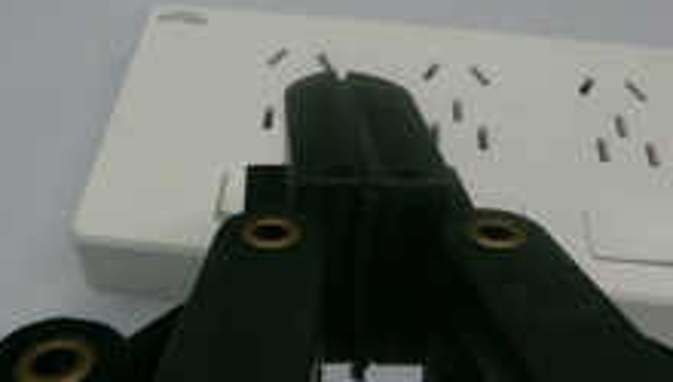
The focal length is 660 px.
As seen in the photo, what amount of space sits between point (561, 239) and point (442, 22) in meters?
0.108

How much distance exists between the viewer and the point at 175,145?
170 mm

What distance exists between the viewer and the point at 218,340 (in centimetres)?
6.1

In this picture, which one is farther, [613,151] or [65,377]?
[613,151]

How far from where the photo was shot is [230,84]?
18.3 cm

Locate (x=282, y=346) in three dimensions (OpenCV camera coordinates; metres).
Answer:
(-0.005, 0.014, 0.061)

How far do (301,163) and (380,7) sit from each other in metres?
0.167

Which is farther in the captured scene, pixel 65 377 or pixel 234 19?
pixel 234 19

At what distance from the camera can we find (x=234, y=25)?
197 mm

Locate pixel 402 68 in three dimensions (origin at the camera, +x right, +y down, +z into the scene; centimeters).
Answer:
(1.9, -3.5, 19.1)

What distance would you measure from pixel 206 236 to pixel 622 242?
98mm

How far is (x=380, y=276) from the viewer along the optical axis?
9.0 cm

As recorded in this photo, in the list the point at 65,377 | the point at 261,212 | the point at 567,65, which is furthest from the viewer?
the point at 567,65

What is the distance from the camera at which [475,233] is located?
0.080 m

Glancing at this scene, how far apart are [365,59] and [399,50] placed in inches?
0.43

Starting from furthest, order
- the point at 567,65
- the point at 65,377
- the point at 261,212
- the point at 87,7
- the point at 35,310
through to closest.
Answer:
the point at 87,7 → the point at 567,65 → the point at 35,310 → the point at 261,212 → the point at 65,377

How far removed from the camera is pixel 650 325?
0.161m

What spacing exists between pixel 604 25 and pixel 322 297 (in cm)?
21.3

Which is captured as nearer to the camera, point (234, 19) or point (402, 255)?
point (402, 255)

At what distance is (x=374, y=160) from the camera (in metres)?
0.092

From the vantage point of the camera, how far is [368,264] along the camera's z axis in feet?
0.295

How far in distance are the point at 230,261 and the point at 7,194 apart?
14.0cm

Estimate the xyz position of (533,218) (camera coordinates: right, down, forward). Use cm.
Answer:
(4.8, 0.6, 16.5)
